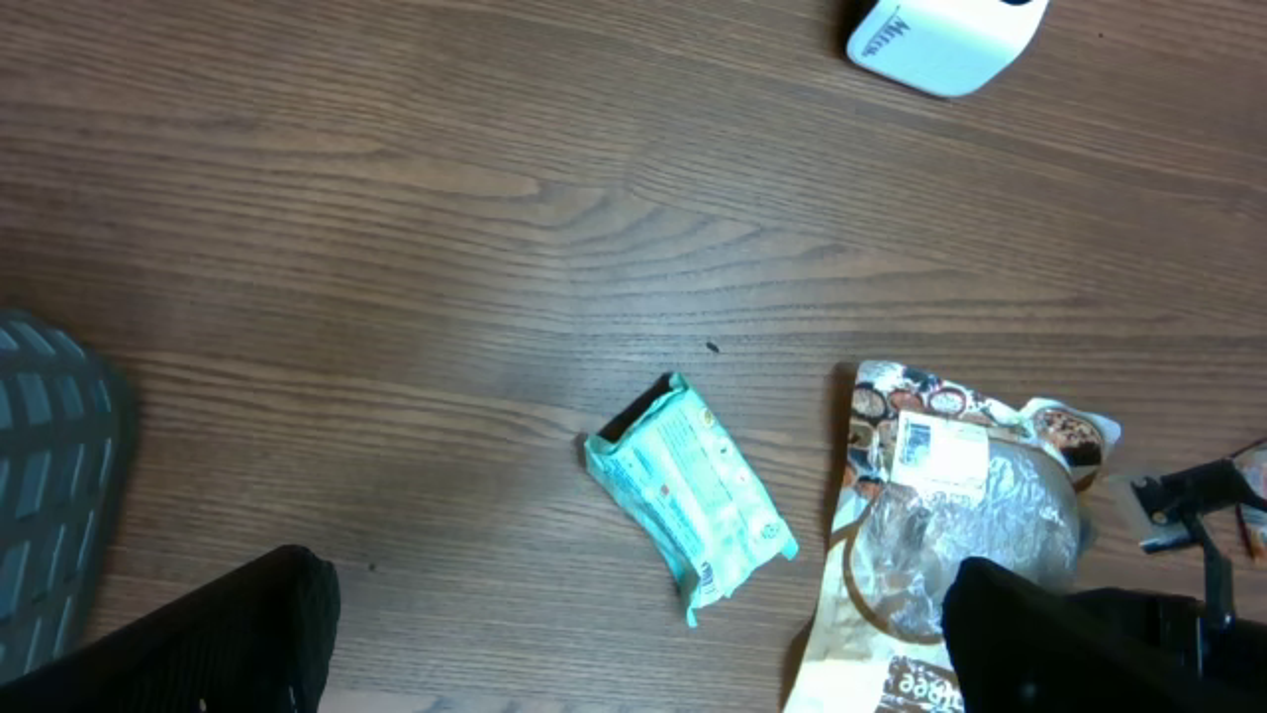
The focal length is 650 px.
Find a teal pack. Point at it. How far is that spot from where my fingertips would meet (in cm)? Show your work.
Where the fingertips would meet: pixel (631, 586), depth ≈ 9.5 cm
Teal pack: pixel (676, 474), depth ≈ 33.8 cm
Forward = object depth - fingertip depth = 33.8 - 9.5 = 24.3 cm
Right of the fingertips ≈ 2.1 cm
Down from the fingertips ≈ 2.7 cm
Total distance = sqrt(forward^2 + right^2 + down^2) = sqrt(24.3^2 + 2.1^2 + 2.7^2) = 24.5 cm
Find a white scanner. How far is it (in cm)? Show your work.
Location: (939, 46)
Edges: (848, 48), (1022, 48)
Apparent size = 1022 - 848 = 174 px
Real size ≈ 9.3 cm
Depth = focal length * real size / apparent size = 650 * 9.3 / 174 = 34.7 cm
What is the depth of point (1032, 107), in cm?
41.9
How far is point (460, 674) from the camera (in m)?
0.344
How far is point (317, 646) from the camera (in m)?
0.096
